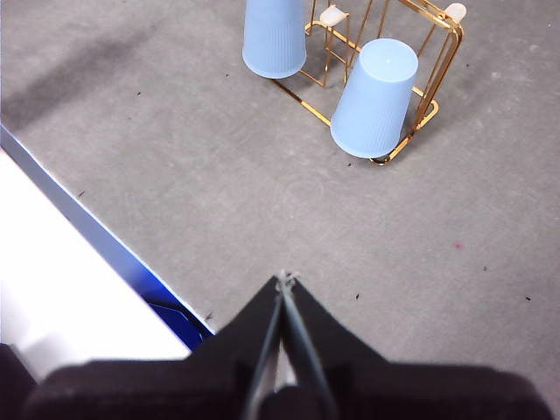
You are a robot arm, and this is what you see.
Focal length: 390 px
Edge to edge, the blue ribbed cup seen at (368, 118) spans 6.7 centimeters.
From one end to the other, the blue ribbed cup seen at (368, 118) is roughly 12.4 centimeters.
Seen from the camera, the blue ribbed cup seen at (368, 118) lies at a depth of 40.5 centimeters.
